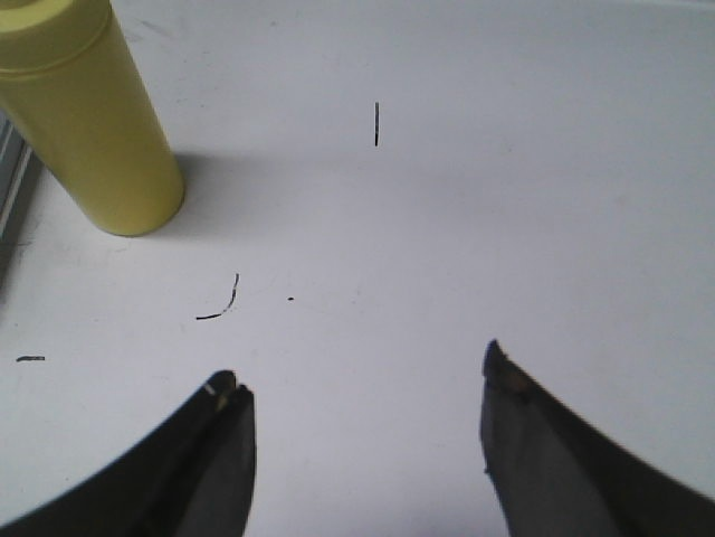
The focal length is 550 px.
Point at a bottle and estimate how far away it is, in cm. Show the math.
Position in the image: (84, 112)
Endpoints: (24, 137), (144, 87)
Apparent size = sqrt((144 - 24)^2 + (137 - 87)^2) = 130 px
True size ≈ 6.0 cm
Depth = focal length * true size / apparent size = 550 * 6.0 / 130 = 25.4 cm
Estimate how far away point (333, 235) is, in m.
0.359
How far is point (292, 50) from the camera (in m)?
0.424
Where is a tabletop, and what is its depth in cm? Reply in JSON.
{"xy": [377, 124], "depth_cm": 40.0}
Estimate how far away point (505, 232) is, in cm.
36.7
